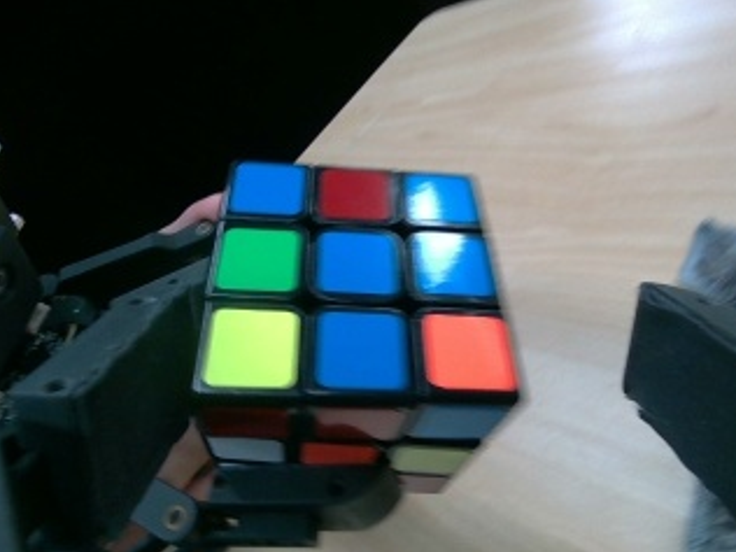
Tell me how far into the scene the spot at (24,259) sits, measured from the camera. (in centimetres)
13.3 cm
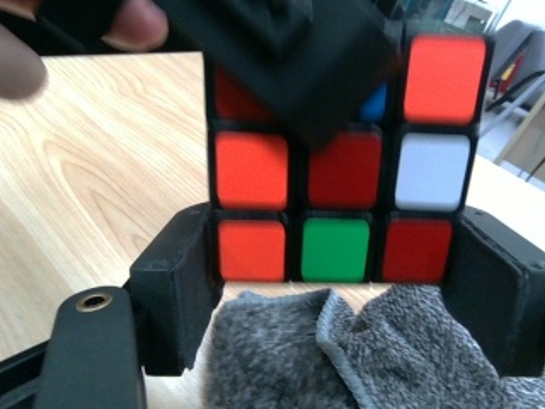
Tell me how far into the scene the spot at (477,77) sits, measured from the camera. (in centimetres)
7.1 cm
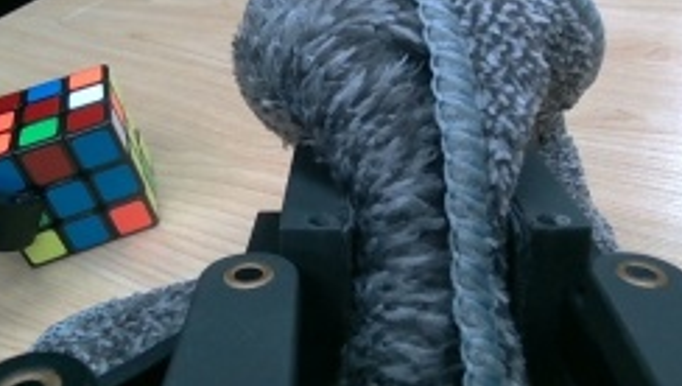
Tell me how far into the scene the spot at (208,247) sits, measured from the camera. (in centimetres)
25.7 cm
